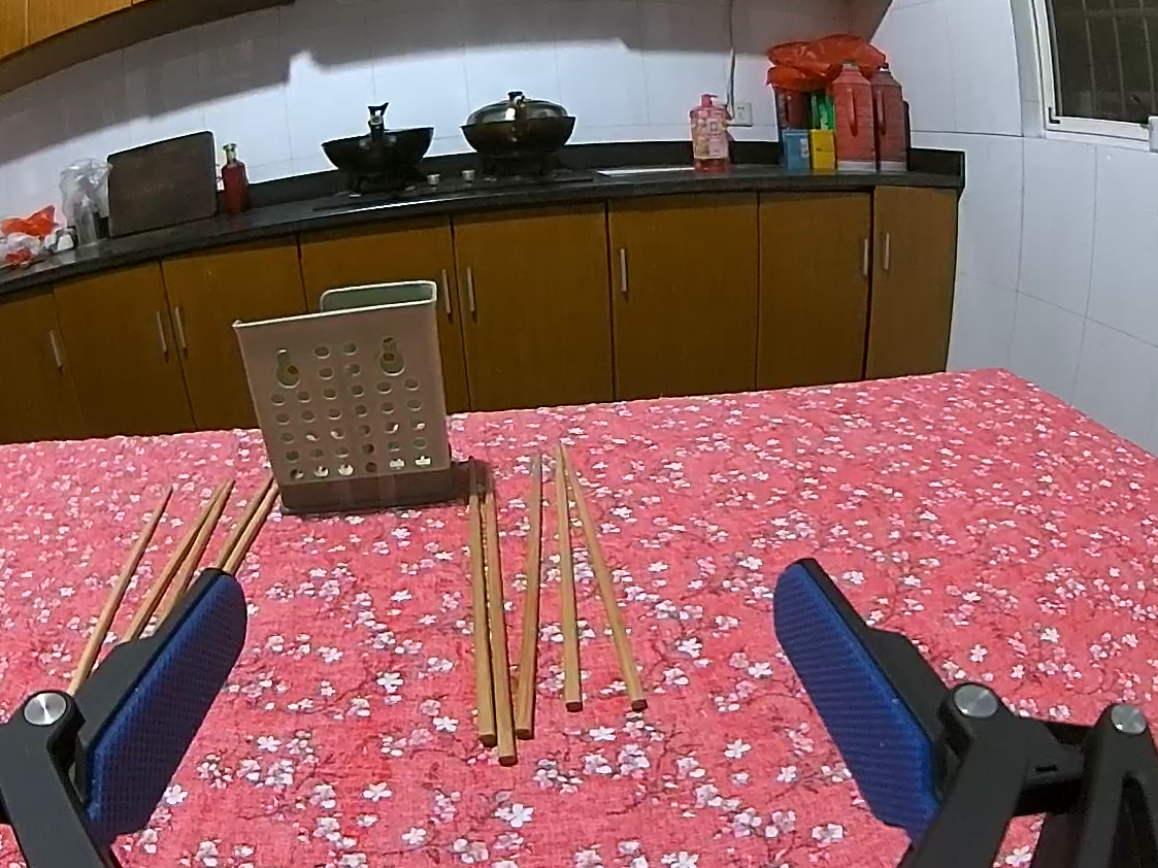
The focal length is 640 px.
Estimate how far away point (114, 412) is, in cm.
155.9
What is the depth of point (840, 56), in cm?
172.1
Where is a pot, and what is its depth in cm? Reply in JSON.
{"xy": [515, 133], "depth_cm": 163.3}
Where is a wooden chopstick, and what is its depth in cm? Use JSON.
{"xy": [108, 612], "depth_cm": 31.8}
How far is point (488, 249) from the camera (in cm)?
152.3
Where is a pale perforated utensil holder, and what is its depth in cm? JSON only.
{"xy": [343, 380], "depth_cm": 40.4}
